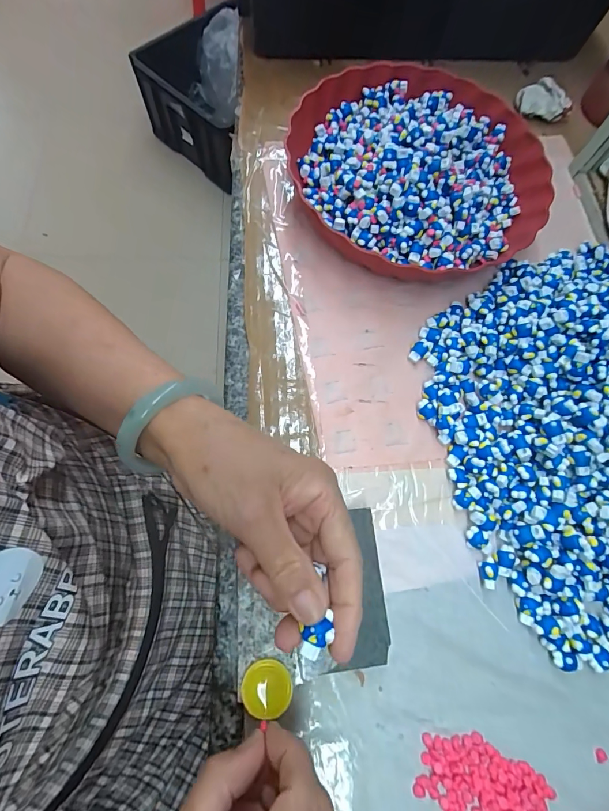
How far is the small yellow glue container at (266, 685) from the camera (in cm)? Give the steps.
Opposite edges: (266, 657), (266, 721)
True span ≈ 3.7 cm
Span in the image = 721 - 657 = 64 px
Focal length ≈ 380 px
Depth = focal length · true span / span in the image = 380 · 3.7 / 64 = 22.0 cm
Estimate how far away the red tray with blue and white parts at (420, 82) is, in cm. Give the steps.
Opposite edges: (288, 170), (551, 170)
True span ≈ 25.1 cm
Span in the image = 551 - 288 = 263 px
Depth = focal length · true span / span in the image = 380 · 25.1 / 263 = 36.3 cm
